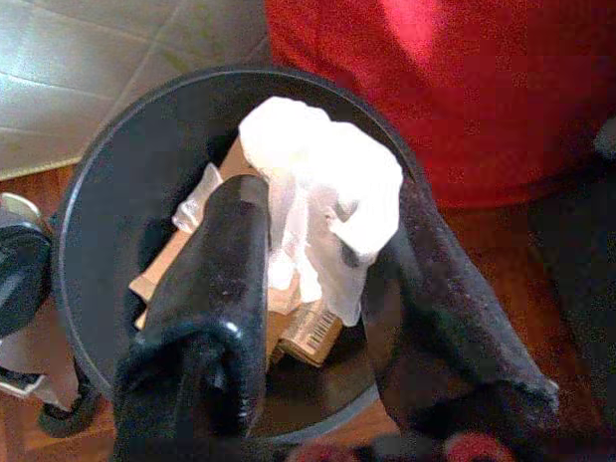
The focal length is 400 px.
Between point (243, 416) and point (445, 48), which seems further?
point (445, 48)

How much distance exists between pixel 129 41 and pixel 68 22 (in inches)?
2.37

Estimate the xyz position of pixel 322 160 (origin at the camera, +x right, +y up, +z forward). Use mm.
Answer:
(3, 13, 72)

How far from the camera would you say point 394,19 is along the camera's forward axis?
0.28 m

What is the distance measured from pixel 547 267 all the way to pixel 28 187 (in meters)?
0.81

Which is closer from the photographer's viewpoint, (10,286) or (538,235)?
(10,286)

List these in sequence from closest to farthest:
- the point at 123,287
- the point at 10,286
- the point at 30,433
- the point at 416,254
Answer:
1. the point at 416,254
2. the point at 10,286
3. the point at 123,287
4. the point at 30,433

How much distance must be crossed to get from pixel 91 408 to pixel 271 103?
2.022 feet

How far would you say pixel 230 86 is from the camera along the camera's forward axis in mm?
328

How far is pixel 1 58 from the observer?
394mm

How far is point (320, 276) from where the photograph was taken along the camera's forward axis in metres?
0.09

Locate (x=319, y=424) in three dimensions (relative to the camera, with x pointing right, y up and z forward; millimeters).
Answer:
(8, -136, 281)

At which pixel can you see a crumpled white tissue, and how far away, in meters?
[320, 186], 0.072 meters

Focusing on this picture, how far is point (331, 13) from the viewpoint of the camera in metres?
0.29

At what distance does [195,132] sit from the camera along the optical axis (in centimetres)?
36.5

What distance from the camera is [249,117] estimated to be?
0.09 m

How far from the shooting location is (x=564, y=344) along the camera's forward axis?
0.59 metres

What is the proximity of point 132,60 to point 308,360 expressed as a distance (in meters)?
0.38
